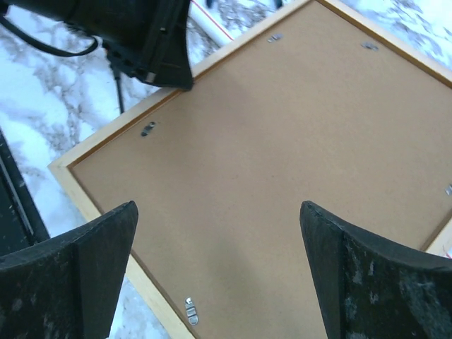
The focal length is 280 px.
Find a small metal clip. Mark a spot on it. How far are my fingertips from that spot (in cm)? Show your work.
Where the fingertips would meet: pixel (217, 207), depth ≈ 14.9 cm
Small metal clip: pixel (191, 310), depth ≈ 24.7 cm
Forward = object depth − fingertip depth = 24.7 − 14.9 = 9.8 cm
Right of the fingertips ≈ -2.8 cm
Down from the fingertips ≈ 10.5 cm
Straight-line distance = √(forward² + right² + down²) = √(9.8² + (-2.8)² + 10.5²) = 14.6 cm
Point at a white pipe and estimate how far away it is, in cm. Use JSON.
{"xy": [214, 30], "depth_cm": 40.2}
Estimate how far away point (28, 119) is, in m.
0.38
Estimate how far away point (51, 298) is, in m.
0.08
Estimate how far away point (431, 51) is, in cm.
41.1
